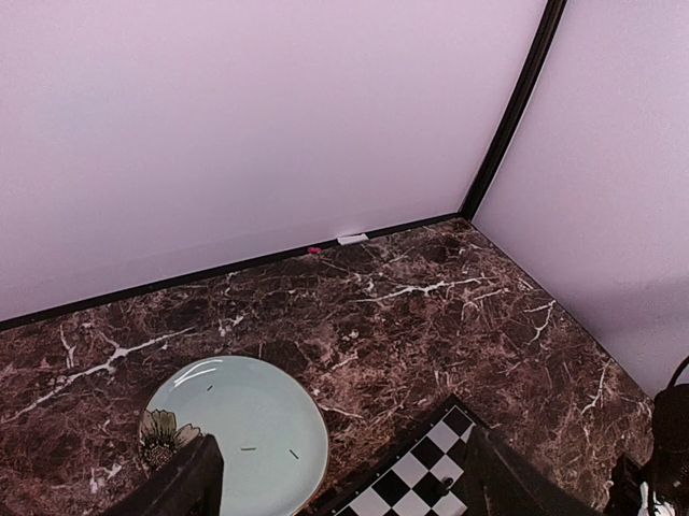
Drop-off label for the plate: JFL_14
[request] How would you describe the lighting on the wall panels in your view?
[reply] The wall panels are lit softly, with a pinkish-purple tint.
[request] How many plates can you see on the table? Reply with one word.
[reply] One
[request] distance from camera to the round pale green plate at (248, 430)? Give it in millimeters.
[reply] 356 mm
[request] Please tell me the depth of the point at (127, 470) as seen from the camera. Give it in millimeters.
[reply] 291 mm
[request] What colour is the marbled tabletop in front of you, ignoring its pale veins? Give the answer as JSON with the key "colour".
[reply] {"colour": "brown"}
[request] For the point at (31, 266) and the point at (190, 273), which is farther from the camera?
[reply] the point at (190, 273)
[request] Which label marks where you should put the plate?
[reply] The plate should go to the spot labelled JFL_14.
